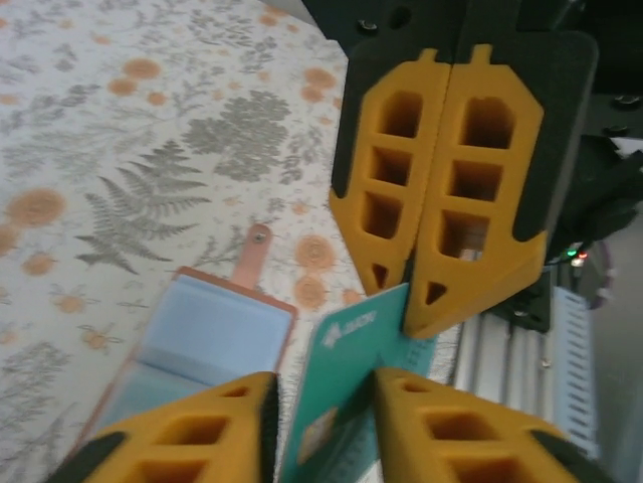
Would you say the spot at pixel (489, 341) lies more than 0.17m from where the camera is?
yes
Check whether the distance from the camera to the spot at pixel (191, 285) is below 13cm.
no
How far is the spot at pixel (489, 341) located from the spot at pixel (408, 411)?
My estimate is 32.7cm.
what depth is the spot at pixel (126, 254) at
Approximately 32.2cm.
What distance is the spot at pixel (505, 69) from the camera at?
7.9cm from the camera.
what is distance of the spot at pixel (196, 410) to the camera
I'd say 7.2cm.
